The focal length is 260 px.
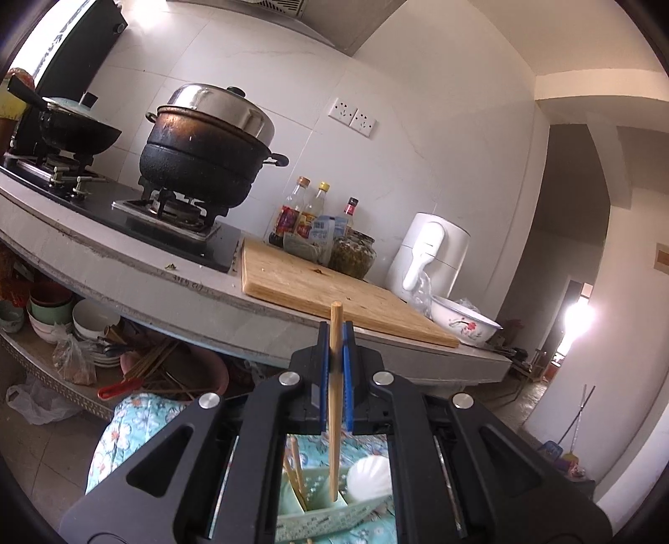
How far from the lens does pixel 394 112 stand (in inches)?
33.97

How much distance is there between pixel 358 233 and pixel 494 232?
935 mm

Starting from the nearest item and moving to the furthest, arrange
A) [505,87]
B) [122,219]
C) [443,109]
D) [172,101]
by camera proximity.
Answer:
1. [122,219]
2. [172,101]
3. [443,109]
4. [505,87]

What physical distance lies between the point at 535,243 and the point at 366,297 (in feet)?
15.819

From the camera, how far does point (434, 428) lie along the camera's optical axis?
6.3 centimetres

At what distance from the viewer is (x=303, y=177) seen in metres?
0.824

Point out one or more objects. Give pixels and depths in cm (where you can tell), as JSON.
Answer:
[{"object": "concrete counter", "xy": [125, 268], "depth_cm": 23.2}, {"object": "wooden chopstick", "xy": [334, 401]}, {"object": "basket", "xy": [326, 519]}, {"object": "wooden board", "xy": [317, 288]}, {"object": "white kettle", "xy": [430, 255], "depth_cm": 72.9}, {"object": "black pot", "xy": [205, 154], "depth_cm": 37.5}]

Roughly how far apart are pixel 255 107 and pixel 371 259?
500 millimetres

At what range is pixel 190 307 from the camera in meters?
0.272

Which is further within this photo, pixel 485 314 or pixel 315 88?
pixel 485 314

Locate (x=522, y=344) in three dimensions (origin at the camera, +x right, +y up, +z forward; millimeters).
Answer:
(3153, -1319, 3358)

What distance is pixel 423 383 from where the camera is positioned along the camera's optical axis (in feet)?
1.455

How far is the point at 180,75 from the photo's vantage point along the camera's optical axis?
581 millimetres

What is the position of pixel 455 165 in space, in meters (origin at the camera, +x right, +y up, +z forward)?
(0.544, 0.455, 1.013)

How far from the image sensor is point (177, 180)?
0.368m

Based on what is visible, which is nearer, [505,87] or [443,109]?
[443,109]

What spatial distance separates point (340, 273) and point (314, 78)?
699 mm

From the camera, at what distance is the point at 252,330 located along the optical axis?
30.5cm
